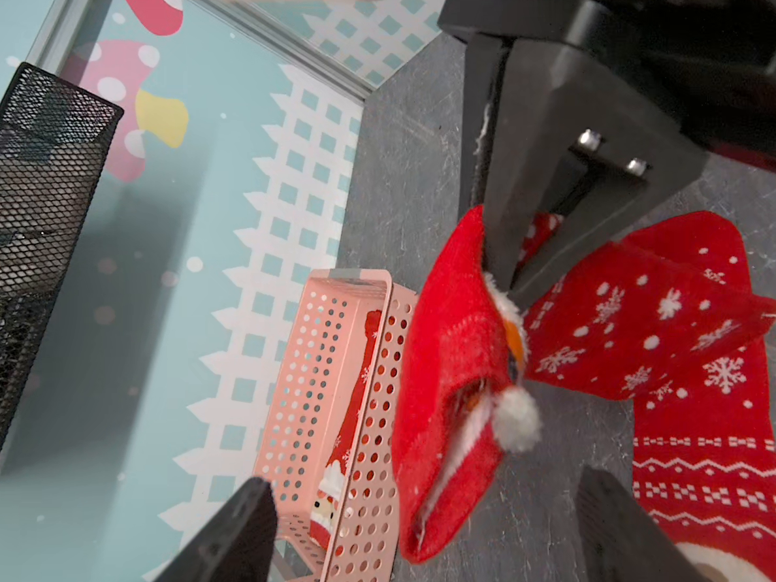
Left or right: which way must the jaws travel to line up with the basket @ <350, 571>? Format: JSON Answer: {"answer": "left"}
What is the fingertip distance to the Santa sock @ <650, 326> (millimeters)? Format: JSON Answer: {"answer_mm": 141}
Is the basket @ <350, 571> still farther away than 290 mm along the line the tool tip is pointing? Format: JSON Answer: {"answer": false}
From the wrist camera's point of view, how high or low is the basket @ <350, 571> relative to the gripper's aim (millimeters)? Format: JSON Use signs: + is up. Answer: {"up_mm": -327}
